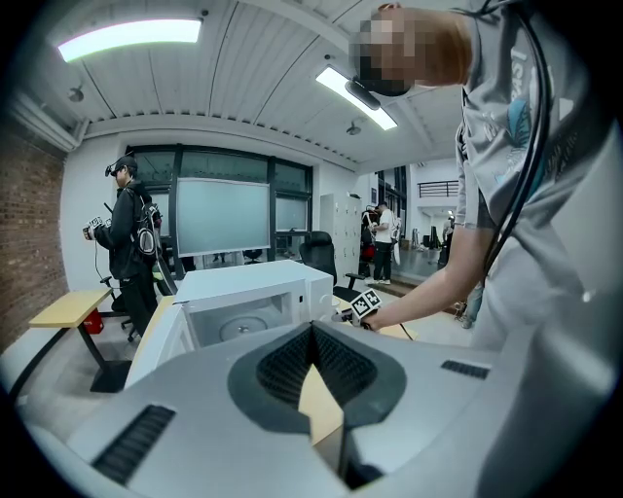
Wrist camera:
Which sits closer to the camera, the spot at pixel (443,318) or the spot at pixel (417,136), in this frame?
spot at pixel (443,318)
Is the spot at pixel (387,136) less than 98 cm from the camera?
Nope
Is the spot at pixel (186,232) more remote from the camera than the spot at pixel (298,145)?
Nope
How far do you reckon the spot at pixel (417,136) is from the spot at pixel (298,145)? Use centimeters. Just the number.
226
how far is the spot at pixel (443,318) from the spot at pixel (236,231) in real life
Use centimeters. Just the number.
376
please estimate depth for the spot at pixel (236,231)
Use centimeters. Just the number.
249
